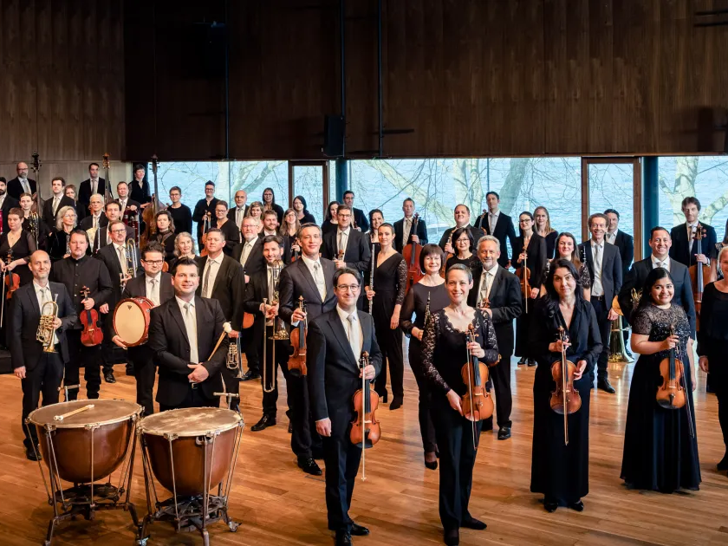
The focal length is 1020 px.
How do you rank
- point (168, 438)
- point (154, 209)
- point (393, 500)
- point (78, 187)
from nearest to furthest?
point (168, 438) → point (393, 500) → point (154, 209) → point (78, 187)

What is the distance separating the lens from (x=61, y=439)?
4899 millimetres

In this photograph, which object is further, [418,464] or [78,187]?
[78,187]

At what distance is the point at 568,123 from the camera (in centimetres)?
1098

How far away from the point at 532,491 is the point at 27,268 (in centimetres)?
491

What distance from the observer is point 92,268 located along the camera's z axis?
22.6 feet

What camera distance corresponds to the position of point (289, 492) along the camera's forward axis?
581 cm

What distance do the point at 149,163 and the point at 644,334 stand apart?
1029 centimetres

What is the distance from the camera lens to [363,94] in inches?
492

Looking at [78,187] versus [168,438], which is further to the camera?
[78,187]

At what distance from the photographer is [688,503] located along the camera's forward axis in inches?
217

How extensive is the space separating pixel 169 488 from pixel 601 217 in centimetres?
441

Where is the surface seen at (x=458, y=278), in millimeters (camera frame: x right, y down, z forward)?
(451, 27, 4863)

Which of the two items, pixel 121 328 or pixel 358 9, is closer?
pixel 121 328

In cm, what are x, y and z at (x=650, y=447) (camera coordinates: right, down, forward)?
(158, 96, 566)

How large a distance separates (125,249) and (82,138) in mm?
7039

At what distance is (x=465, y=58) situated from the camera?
11.7 metres

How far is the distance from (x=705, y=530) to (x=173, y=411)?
2710 millimetres

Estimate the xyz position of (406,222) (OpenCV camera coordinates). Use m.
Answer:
(0.41, -0.50, 9.99)

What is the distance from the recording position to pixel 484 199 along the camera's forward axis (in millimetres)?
12009

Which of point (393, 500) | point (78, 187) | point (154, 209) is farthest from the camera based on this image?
point (78, 187)

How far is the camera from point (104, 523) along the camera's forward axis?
5.35 m

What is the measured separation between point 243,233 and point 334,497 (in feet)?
10.1
